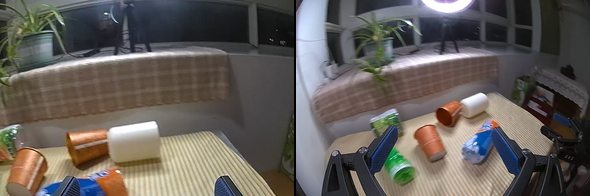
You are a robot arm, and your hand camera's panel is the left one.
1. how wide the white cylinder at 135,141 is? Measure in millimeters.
About 97 mm.
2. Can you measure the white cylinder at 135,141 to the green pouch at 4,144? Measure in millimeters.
About 300 mm.
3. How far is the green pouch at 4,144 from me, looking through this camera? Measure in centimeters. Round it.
About 36 cm.
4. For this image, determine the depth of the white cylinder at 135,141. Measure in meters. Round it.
About 0.37 m.
